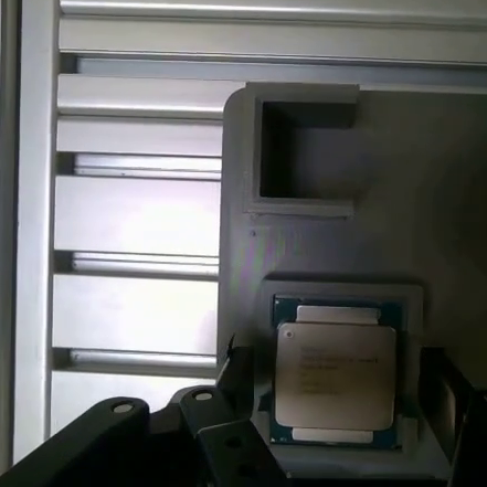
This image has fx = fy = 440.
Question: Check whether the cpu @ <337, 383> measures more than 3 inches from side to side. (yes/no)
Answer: No

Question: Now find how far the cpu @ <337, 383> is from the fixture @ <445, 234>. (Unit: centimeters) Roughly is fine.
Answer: ~7 centimeters

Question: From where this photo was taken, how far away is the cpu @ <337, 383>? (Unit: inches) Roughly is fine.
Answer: ~6 inches

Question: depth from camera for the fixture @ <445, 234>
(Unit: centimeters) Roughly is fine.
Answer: ~16 centimeters

